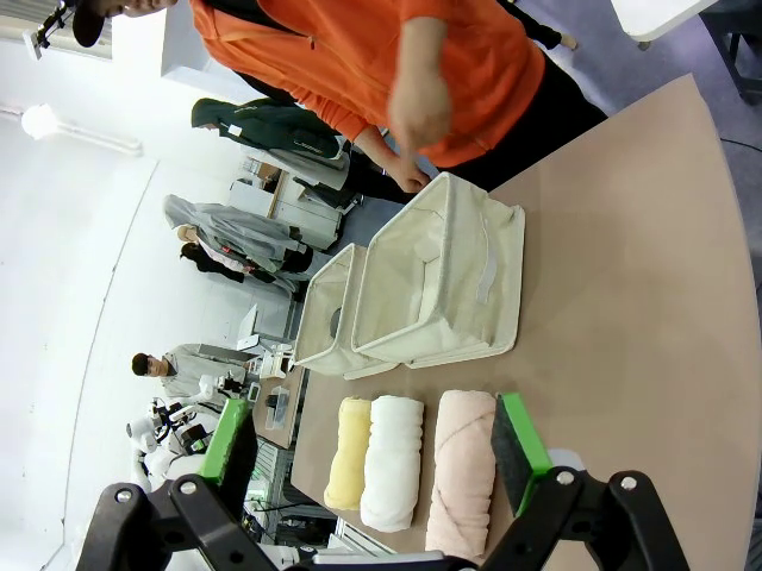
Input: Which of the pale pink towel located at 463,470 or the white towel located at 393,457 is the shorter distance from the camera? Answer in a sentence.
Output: The pale pink towel is closer to the camera.
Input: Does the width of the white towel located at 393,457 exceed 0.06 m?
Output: yes
